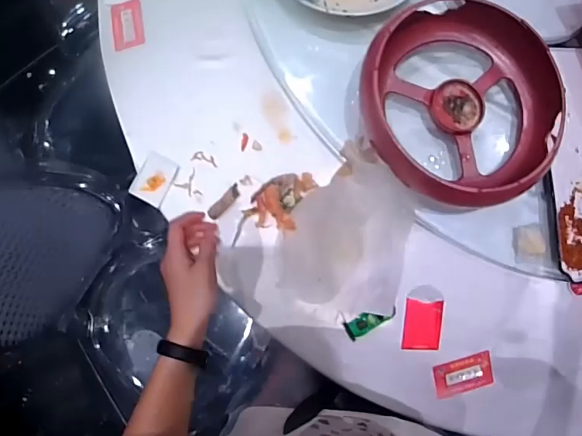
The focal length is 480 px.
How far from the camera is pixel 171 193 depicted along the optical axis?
2.248 ft

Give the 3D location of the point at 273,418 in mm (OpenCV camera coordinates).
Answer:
(-22, 263, 582)

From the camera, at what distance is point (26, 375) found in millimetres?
1532

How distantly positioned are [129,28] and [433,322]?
0.669 meters

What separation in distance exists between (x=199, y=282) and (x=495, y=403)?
1.606ft

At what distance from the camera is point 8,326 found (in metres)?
0.741

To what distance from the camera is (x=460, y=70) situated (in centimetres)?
67.4

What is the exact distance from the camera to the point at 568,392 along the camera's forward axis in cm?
63.3

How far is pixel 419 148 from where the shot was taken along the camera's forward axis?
67.3cm

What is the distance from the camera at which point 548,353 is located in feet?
2.091

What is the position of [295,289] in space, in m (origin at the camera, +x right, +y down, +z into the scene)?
(0.007, 0.100, 0.660)

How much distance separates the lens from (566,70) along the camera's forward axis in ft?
2.060

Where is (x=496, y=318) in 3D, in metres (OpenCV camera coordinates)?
(0.306, 0.152, 0.652)

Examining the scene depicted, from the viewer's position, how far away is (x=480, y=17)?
23.90 inches

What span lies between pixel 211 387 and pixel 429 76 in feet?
2.658

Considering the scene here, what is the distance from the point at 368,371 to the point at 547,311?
0.953 feet
